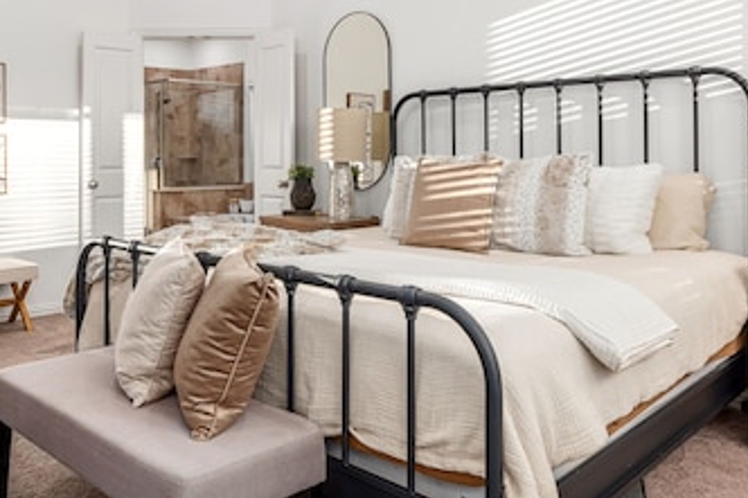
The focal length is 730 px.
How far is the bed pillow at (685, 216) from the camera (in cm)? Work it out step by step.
Endpoints: (681, 173), (681, 250)
Real size ≈ 32.8 cm
Size in the image = 250 − 173 = 77 px
Distance from the camera = focal length × real size / size in the image = 730 × 32.8 / 77 = 311.0 cm
